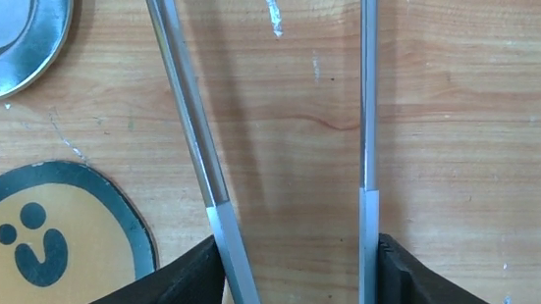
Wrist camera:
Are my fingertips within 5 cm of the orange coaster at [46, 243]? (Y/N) N.
